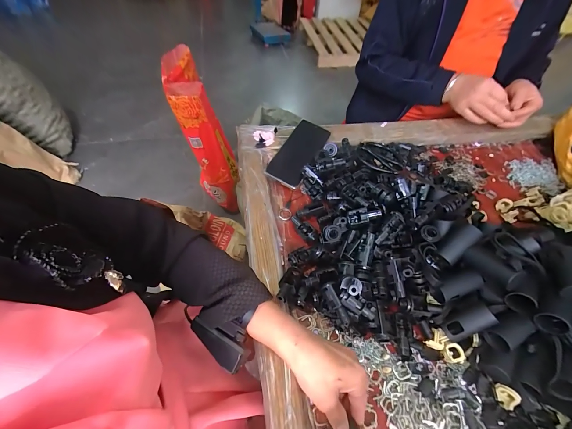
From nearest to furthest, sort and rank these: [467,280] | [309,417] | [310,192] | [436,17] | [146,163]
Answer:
[309,417] → [467,280] → [310,192] → [436,17] → [146,163]

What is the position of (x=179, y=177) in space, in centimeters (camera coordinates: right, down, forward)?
(-70.2, -24.3, 169.9)

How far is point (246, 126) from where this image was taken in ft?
1.970

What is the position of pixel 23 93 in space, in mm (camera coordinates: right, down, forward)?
(-1326, -612, 1304)

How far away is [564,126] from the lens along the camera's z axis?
58.4 cm

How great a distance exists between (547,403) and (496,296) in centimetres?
12.1

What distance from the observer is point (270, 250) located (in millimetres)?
408

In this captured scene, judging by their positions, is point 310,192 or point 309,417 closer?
point 309,417

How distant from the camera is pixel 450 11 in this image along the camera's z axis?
1.790 feet

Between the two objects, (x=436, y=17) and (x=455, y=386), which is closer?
(x=455, y=386)

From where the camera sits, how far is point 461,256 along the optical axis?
1.219ft

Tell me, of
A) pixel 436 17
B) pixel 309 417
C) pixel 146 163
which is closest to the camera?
pixel 309 417

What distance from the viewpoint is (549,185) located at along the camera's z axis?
1.798 feet

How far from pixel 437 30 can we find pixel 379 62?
0.127 meters

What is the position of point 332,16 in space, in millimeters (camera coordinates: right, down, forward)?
(422, -1794, 2338)

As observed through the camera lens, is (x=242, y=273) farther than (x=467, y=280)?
No

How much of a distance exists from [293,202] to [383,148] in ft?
0.772

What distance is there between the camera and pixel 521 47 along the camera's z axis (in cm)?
61.7

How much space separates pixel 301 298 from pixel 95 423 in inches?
10.21

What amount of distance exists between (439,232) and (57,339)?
0.431 meters

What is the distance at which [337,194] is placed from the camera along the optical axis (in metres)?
0.469

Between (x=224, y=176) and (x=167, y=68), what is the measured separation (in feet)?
1.437

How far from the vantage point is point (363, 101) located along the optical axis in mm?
776
